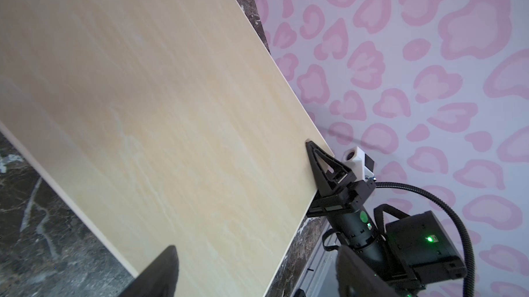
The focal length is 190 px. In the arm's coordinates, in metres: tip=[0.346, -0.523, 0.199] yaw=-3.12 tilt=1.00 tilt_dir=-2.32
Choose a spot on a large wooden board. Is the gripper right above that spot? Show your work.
Large wooden board: pixel (140, 96)
Where the gripper would land: (173, 227)
Error right in the picture ≈ -0.028 m
Error up in the picture ≈ 0.103 m
Picture right, in the arm's axes = (cos(yaw), sin(yaw)) = (cos(-3.12), sin(-3.12)) = (-1.000, -0.022)
Picture up, in the arm's axes = (-sin(yaw), cos(yaw)) = (0.022, -1.000)
Move = error right × picture right + error up × picture up = -0.028 × (-1.000, -0.022) + 0.103 × (0.022, -1.000) = (0.030, -0.102) m
New position = tip + move = (0.346, -0.523) + (0.030, -0.102) = (0.376, -0.625) m
Distance to move = √(0.030² + (-0.102)²) = 0.106 m
Lined up (within 0.02 m)? 0.106 ≥ 0.02, so no
